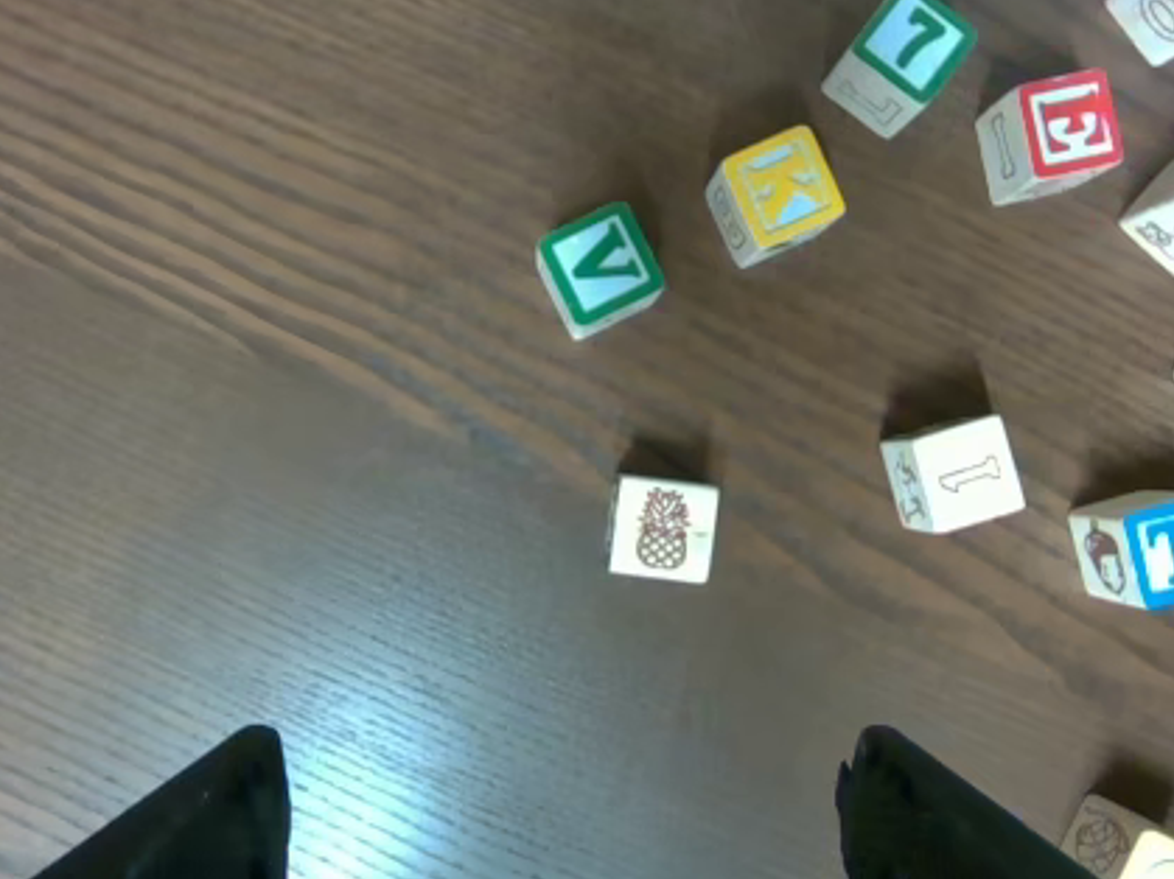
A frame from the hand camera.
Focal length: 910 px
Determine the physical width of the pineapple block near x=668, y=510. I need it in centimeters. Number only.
3.1
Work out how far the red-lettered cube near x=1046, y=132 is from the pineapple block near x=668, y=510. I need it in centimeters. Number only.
16.6
